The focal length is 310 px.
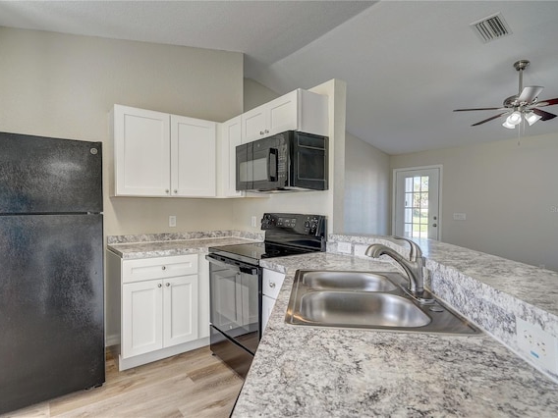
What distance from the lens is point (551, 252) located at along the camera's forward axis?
4419 mm

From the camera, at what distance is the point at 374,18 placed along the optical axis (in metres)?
2.73

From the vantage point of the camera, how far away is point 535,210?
4.57 meters

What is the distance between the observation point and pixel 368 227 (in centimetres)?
589

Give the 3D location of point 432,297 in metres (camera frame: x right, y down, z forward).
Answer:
(0.59, 0.34, 1.20)

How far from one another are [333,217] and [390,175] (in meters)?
4.71

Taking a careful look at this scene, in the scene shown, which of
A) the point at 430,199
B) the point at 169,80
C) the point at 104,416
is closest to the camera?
the point at 104,416

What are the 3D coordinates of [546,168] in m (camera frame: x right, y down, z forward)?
(3.81, -0.58, 4.48)

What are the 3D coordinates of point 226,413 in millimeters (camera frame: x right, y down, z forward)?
(-311, 1206, 1803)

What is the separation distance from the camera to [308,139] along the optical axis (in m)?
2.22

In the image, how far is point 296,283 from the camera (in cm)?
145

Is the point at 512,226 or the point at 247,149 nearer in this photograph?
the point at 247,149

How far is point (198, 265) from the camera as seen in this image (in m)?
2.51

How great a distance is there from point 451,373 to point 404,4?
2.82 meters

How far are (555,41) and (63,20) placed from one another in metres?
4.03

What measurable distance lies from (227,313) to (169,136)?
1.58 metres

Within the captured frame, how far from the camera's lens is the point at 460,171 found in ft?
17.7

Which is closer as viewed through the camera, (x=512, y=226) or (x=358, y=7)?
(x=358, y=7)

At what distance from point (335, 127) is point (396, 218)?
458cm

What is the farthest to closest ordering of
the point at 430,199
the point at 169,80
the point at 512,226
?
the point at 430,199 → the point at 512,226 → the point at 169,80

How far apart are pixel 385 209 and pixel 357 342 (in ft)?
19.5

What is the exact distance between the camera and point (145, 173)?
8.37 feet

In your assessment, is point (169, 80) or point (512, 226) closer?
point (169, 80)
